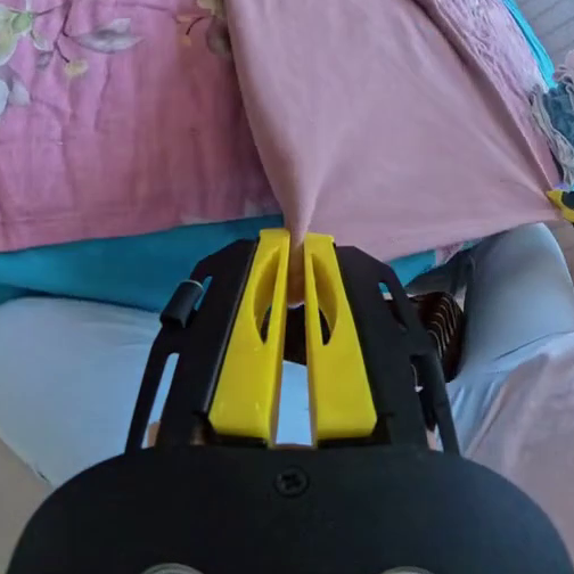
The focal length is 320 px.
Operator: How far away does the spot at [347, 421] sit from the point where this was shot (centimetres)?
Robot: Depth: 6.7 centimetres.
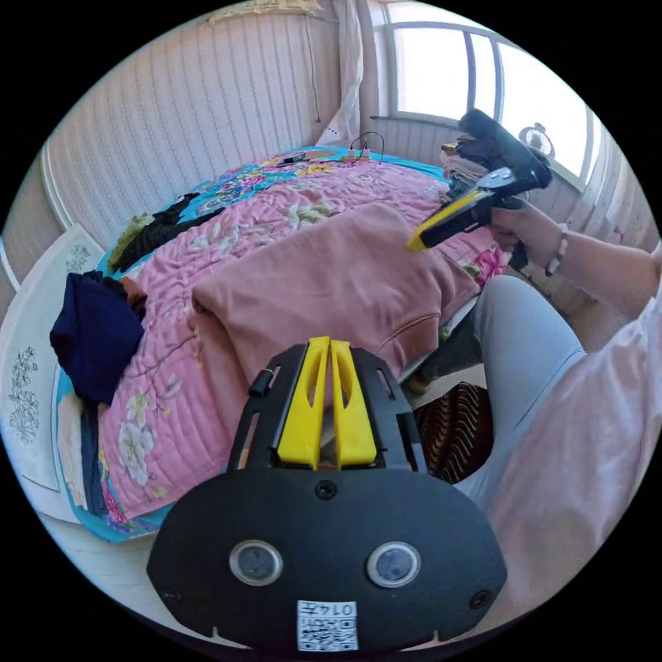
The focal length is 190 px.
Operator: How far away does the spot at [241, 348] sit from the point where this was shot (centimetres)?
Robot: Depth: 26.3 centimetres.
